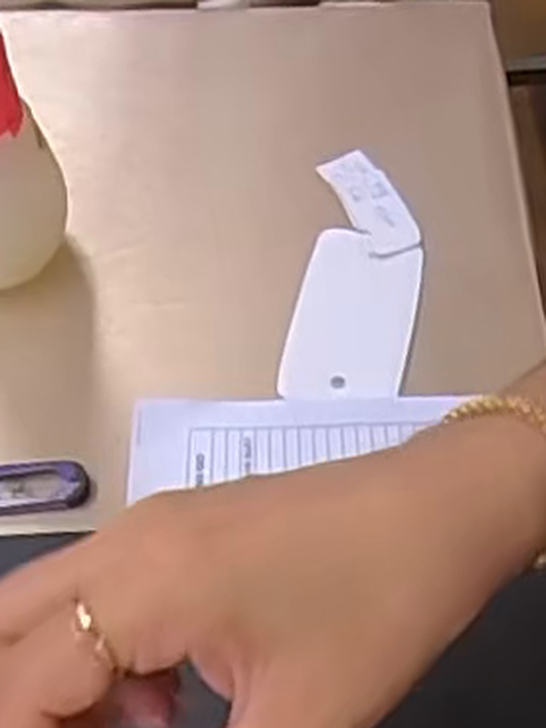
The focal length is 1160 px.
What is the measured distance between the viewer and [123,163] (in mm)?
589

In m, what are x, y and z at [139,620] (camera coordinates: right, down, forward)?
(-0.029, 0.054, 0.254)

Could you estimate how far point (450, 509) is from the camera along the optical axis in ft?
0.90

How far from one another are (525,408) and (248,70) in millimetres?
380

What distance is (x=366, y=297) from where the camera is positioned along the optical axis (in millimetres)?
529

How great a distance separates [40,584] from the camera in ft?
0.90

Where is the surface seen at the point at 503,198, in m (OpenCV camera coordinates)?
(0.119, -0.086, 0.595)

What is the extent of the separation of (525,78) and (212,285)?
1.09 m

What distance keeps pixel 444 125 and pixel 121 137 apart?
0.563 feet

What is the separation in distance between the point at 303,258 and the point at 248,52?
0.16 m

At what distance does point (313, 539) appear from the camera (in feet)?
0.88

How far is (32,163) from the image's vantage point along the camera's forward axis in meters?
0.51

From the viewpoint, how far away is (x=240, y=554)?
0.26 m

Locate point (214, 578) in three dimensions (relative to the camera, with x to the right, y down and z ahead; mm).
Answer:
(-13, 46, 260)

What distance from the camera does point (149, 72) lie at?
2.072 feet

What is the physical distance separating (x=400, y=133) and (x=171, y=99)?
12.6 centimetres

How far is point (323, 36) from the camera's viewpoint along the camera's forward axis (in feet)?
2.14
